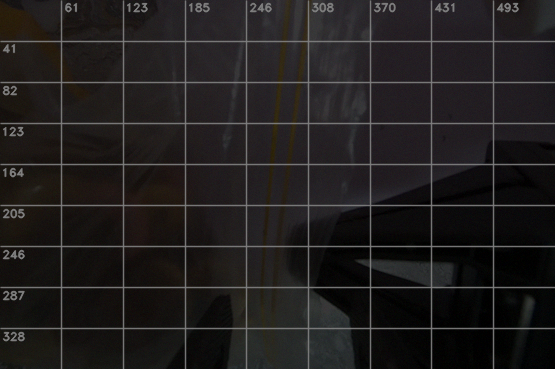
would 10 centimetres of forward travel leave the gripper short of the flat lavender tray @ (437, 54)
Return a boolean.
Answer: true
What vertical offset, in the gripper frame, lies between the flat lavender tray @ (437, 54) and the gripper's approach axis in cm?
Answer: up: 5.6 centimetres
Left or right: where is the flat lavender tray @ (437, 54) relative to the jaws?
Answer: right
